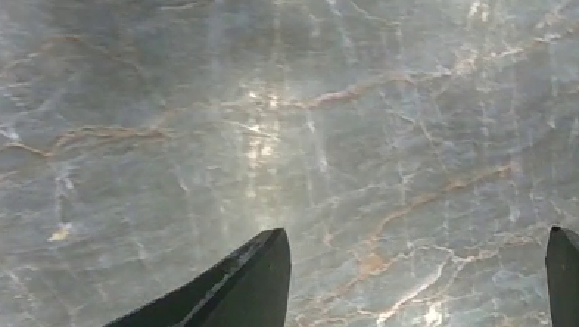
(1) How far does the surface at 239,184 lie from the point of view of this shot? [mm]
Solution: 214
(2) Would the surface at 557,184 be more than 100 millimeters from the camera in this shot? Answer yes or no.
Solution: Yes.
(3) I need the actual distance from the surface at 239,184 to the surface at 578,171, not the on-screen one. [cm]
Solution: 14.5
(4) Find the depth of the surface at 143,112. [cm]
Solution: 19.5
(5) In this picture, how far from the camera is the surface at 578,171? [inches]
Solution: 10.1
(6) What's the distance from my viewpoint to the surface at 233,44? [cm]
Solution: 19.4
